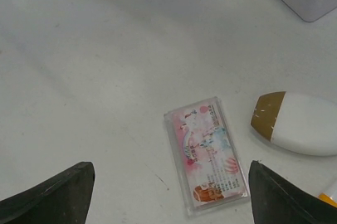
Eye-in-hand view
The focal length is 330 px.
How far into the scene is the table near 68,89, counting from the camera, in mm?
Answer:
428 mm
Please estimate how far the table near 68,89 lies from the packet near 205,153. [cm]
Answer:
21.6 cm
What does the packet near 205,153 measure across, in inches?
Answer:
2.6 in
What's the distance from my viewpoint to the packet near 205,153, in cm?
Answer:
32.9 cm
